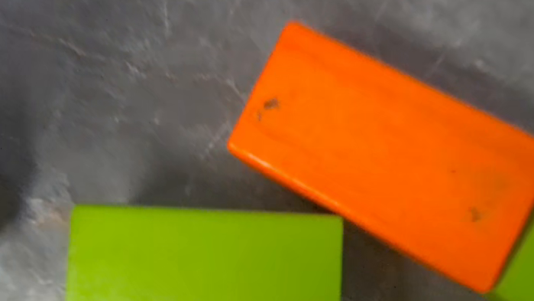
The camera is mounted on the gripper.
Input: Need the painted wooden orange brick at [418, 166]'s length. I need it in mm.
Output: Around 56 mm
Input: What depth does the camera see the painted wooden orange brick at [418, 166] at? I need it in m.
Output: Around 0.10 m
